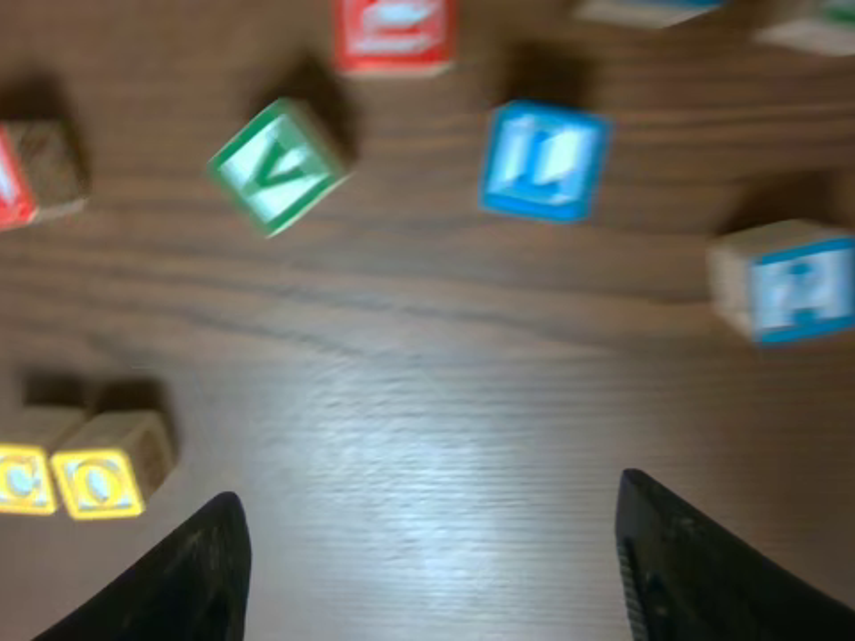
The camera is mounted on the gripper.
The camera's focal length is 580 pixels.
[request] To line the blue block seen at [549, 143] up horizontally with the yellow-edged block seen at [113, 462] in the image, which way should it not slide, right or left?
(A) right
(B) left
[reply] A
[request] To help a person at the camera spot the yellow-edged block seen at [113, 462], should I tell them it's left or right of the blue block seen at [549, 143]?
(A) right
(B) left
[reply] B
